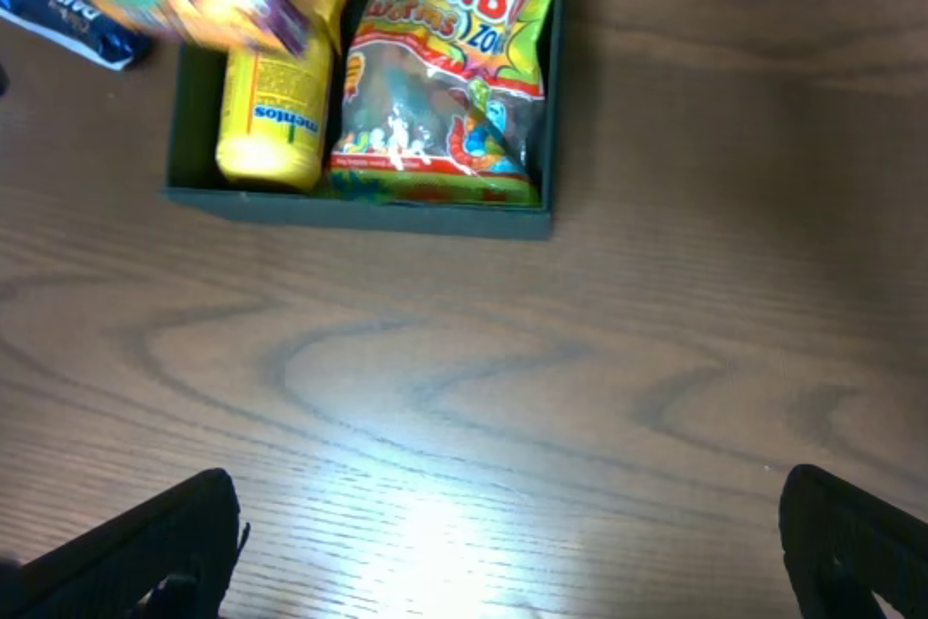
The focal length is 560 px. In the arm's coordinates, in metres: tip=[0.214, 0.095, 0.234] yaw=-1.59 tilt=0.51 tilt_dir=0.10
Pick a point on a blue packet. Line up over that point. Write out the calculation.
Blue packet: pixel (117, 43)
Where the gripper would land: (528, 397)
Offset right in the picture ≈ -0.256 m
Offset up in the picture ≈ 0.217 m
Picture right, in the arm's axes = (cos(yaw), sin(yaw)) = (cos(-1.59), sin(-1.59)) = (-0.019, -1.000)
Picture up, in the arm's axes = (-sin(yaw), cos(yaw)) = (1.000, -0.019)
Move = offset right × picture right + offset up × picture up = -0.256 × (-0.019, -1.000) + 0.217 × (1.000, -0.019) = (0.222, 0.252) m
Target = tip + move = (0.214, 0.095) + (0.222, 0.252) = (0.436, 0.347) m
Distance to move = √(0.222² + 0.252²) = 0.336 m
Already lined up (within 0.02 m)? 0.336 ≥ 0.02, so no
